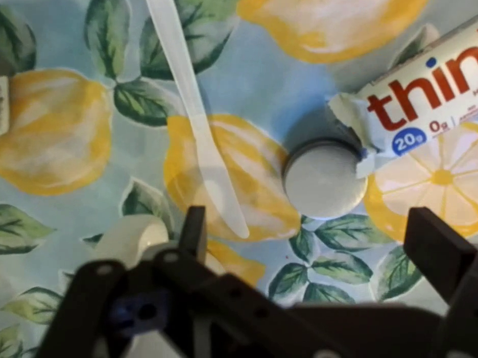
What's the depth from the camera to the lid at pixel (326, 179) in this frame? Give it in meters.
Around 0.195m.
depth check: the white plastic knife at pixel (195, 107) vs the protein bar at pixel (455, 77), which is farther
I think the white plastic knife.
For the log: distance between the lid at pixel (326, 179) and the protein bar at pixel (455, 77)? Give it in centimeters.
Somewhere around 7.3cm.
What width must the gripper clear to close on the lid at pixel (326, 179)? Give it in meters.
Probably around 0.039m.
